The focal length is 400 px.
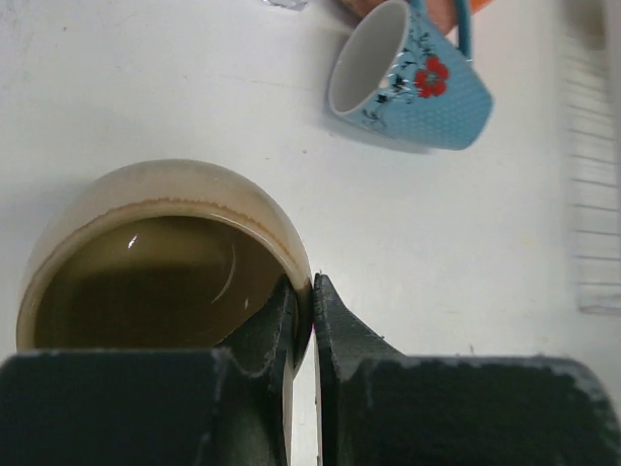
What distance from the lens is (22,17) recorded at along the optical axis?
9.29 inches

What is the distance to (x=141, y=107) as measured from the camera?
25.6 centimetres

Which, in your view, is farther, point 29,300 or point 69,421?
point 29,300

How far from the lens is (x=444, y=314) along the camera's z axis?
0.329 metres

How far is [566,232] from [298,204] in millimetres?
285

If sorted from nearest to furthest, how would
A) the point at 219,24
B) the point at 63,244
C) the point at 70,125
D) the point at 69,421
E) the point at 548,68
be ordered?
the point at 69,421 < the point at 63,244 < the point at 70,125 < the point at 219,24 < the point at 548,68

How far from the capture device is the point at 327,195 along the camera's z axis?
0.300 m

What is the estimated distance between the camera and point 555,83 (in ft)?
1.340

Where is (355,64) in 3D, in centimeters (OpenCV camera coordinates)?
(3.2, -12.1, 28.5)

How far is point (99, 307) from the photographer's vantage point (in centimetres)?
15.4

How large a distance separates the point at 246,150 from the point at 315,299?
18.2 centimetres

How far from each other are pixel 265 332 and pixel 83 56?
0.243 metres

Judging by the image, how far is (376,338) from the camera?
3.47 inches

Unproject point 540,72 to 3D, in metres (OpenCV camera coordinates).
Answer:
(0.234, -0.163, 0.402)

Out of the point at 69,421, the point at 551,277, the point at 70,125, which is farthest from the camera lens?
the point at 551,277

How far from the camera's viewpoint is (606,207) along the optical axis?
421 millimetres

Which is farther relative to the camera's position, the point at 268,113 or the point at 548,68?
the point at 548,68

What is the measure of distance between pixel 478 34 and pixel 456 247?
0.206 meters

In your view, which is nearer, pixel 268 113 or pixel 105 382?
pixel 105 382

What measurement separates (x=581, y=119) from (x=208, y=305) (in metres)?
0.440

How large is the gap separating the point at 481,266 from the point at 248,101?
240 mm

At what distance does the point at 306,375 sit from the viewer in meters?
0.281

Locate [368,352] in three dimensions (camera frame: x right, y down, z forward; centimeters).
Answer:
(1.2, 2.4, 7.9)
